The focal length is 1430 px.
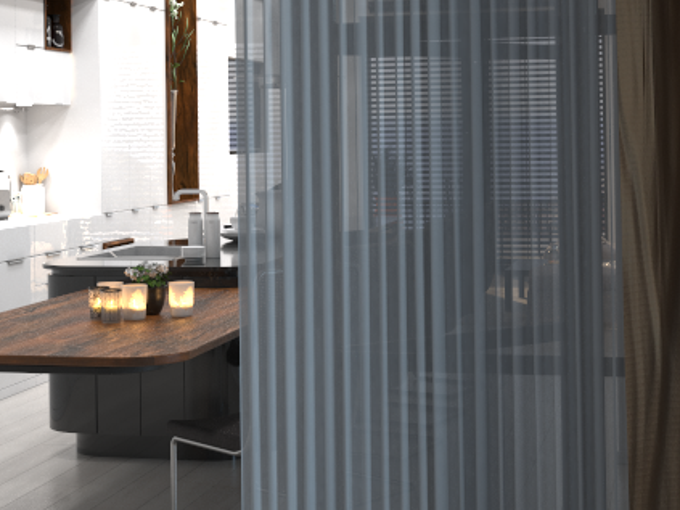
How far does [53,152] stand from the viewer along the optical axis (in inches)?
372

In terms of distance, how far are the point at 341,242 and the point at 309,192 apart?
83 mm

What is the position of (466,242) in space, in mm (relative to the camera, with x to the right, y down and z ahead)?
(173, -18, 1949)

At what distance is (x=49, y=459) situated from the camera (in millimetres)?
6583

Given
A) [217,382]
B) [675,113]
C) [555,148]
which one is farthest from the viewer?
[217,382]

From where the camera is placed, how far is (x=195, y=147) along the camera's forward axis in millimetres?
11160

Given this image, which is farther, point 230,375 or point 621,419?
point 230,375

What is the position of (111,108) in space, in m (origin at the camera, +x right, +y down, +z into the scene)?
(-1.53, -0.98, 9.53)

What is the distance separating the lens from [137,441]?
6.57m

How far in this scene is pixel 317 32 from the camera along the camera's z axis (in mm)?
1976

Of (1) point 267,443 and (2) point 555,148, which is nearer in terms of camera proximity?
(2) point 555,148

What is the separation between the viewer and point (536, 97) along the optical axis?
1882mm

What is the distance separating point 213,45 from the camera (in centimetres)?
1158

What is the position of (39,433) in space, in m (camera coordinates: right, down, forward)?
(-1.48, 0.87, 7.15)

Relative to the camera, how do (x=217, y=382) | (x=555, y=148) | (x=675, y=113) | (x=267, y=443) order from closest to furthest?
(x=675, y=113)
(x=555, y=148)
(x=267, y=443)
(x=217, y=382)

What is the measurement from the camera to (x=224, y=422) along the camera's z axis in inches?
201

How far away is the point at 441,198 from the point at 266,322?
31 centimetres

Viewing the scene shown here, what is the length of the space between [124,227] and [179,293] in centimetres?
462

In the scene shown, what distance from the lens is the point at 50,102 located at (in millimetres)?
9089

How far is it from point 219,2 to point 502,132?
1007 centimetres

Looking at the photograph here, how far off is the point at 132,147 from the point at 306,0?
809 centimetres

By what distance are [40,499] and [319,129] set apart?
13.8 ft

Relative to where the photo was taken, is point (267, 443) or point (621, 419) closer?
point (621, 419)
